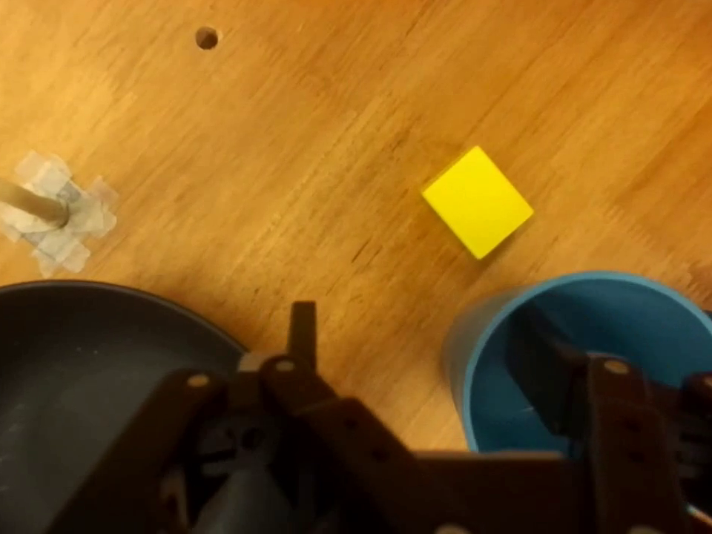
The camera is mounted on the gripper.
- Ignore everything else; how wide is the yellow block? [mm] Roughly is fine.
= 34
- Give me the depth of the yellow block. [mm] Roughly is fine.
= 207
